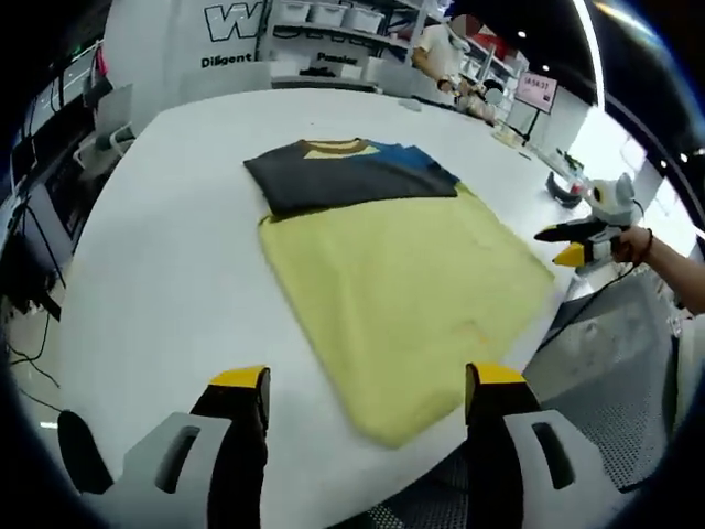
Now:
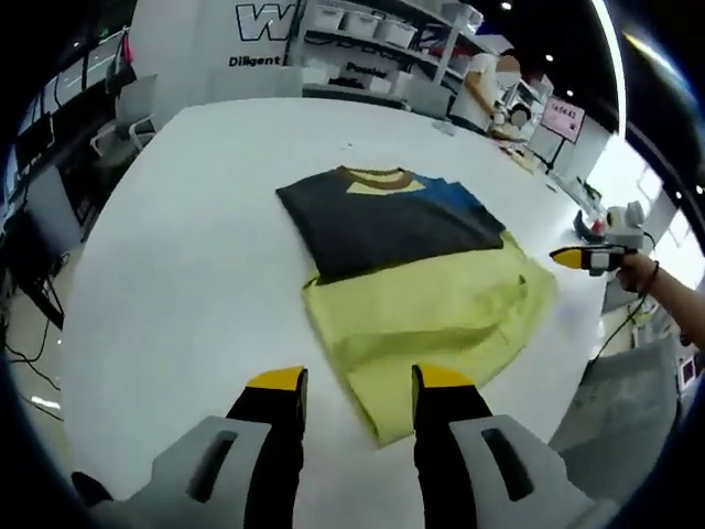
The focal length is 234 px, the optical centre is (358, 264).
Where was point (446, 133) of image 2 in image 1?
[412, 110]
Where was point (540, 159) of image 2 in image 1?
[515, 131]
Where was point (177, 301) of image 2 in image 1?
[161, 251]
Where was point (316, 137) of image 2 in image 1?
[282, 120]
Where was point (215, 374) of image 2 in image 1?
[187, 299]
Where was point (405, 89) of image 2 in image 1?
[376, 74]
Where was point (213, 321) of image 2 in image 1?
[188, 260]
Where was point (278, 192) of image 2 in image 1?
[245, 163]
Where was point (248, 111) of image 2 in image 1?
[220, 106]
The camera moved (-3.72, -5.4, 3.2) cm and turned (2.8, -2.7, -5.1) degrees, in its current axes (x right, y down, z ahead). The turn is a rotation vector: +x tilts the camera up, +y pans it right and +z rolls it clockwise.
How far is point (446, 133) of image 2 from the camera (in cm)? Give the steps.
Same point in image 1: (412, 110)
Lens distortion: too large to triangulate
Depth by eye ≈ 85.6 cm
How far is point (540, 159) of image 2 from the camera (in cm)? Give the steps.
Same point in image 1: (515, 131)
Lens distortion: too large to triangulate
Depth by eye ≈ 147.4 cm
